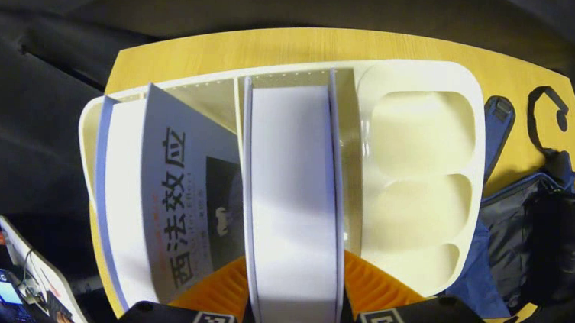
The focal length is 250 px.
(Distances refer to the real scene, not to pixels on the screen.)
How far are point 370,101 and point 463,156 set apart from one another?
0.083 m

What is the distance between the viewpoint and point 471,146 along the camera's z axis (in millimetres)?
137

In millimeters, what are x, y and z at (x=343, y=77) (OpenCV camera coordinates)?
(36, -63, 147)

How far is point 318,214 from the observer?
100 millimetres

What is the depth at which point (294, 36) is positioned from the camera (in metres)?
0.338

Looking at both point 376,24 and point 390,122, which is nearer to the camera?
point 390,122

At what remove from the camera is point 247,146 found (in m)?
0.105

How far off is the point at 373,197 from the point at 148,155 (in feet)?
0.439

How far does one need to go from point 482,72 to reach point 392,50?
191mm

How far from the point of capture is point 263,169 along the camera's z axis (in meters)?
0.103

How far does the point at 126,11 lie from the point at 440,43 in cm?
54.3

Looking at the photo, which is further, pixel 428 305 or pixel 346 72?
pixel 346 72

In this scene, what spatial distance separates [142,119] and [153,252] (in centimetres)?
6.7

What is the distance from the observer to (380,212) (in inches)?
6.11

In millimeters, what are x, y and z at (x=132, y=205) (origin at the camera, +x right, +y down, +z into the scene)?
(-67, 22, 87)

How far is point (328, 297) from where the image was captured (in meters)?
0.093

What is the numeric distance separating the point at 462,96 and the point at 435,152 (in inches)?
1.98

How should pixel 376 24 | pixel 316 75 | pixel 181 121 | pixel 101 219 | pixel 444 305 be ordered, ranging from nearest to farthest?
pixel 444 305 < pixel 101 219 < pixel 181 121 < pixel 316 75 < pixel 376 24

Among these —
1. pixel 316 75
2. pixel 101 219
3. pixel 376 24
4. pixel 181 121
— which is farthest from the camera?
pixel 376 24

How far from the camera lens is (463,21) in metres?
0.243

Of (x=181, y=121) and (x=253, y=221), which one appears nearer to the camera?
(x=253, y=221)

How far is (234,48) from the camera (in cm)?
34.5

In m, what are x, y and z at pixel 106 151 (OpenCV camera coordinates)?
(-0.088, -0.004, 0.093)
